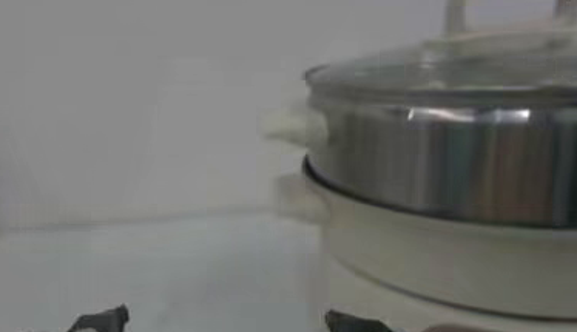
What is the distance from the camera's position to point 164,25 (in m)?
0.663

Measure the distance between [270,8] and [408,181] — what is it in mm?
430

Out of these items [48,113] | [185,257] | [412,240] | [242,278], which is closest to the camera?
[412,240]

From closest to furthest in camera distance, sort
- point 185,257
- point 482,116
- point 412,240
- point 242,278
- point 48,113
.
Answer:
point 482,116 < point 412,240 < point 242,278 < point 185,257 < point 48,113

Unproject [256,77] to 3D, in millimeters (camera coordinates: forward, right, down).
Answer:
(700, -45, -119)

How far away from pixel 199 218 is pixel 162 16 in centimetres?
28.0

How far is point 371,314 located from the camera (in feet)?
1.193

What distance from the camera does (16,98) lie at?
0.652m

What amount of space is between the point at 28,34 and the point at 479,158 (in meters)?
0.586

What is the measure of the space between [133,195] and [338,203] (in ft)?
1.419

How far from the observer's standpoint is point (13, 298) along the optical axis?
51.5 centimetres

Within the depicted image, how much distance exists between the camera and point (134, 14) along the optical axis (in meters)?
0.653

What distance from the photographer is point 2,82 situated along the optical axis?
0.644 m

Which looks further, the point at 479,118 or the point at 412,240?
the point at 412,240

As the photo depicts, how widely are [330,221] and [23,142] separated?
49.8 centimetres

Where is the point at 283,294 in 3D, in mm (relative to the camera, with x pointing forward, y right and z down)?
(518, -7, 131)

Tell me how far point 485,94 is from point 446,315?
0.134 m

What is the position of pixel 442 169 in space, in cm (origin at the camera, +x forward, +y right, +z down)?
(30.6, 8.6, 0.2)

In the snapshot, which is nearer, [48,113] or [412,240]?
[412,240]

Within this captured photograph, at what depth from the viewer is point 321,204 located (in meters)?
0.385

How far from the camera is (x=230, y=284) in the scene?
541mm

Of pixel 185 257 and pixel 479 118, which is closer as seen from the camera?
pixel 479 118

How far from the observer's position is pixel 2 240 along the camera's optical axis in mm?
664
